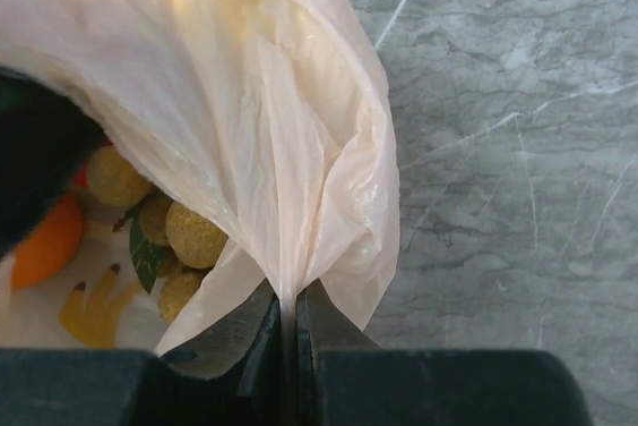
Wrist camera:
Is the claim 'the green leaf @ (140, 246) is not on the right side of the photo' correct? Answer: yes
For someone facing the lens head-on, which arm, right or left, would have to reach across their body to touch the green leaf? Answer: left
